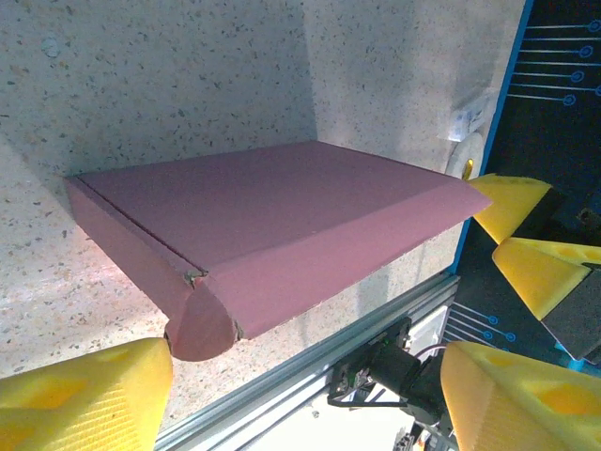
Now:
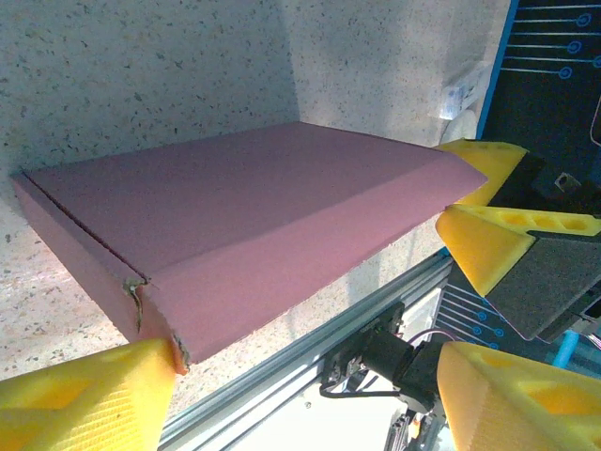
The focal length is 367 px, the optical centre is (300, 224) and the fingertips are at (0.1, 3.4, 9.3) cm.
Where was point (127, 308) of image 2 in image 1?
[184, 296]
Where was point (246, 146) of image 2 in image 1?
[273, 160]
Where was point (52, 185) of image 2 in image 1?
[105, 188]
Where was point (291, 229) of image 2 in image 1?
[323, 237]
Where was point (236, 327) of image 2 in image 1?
[279, 313]
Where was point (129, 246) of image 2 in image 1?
[184, 244]
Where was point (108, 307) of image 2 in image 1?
[161, 297]
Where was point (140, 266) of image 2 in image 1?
[197, 261]
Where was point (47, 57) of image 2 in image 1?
[110, 78]
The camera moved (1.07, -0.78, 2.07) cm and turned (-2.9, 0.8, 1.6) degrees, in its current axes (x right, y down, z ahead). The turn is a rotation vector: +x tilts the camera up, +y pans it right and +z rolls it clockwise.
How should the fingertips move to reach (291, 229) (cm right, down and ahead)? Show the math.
In image 1: (323, 237)
Lens distortion: small
Without the rotation = (323, 237) rotated by (2.9, -0.8, -1.6) degrees = (318, 218)
Disparity in x = 318 - 291 = 27 px
Pixels from centre = 318 - 300 = 18 px
Depth = (focal length * move right - pixels from centre * move ahead) / disparity = (367 * 1.07 - 18 * 2.07) / 27 = (392.69 - 37.26) / 27 = 355.43 / 27 = 13.2 cm
Right of the camera = (x - centre x) * depth / focal length = (291 - 300) * 13.2 / 367 = -0.3 cm
Down from the camera = (y - centre y) * depth / focal length = (229 - 224) * 13.2 / 367 = 0.2 cm
Offset = (right, down, depth) - fingertips = (-0.3, 0.2, 13.2) - (0.1, 3.4, 9.3) = (-0.4, -3.2, 3.9) cm
Between the fingers? no
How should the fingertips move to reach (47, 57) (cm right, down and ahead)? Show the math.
In image 1: (110, 78)
Lens distortion: small
Without the rotation = (110, 78) rotated by (2.9, -0.8, -1.6) degrees = (95, 60)
Disparity in x = 95 - 47 = 48 px
Pixels from centre = 95 - 300 = -205 px
Depth = (focal length * move right - pixels from centre * move ahead) / disparity = (367 * 1.07 - (-205) * 2.07) / 48 = (392.69 - (-424.35)) / 48 = 817.04 / 48 = 17.0 cm
Right of the camera ≈ -11.9 cm
Down from the camera ≈ -7.9 cm
Offset = (right, down, depth) - fingertips = (-11.9, -7.9, 17.0) - (0.1, 3.4, 9.3) = (-12.0, -11.3, 7.7) cm
Between the fingers? no
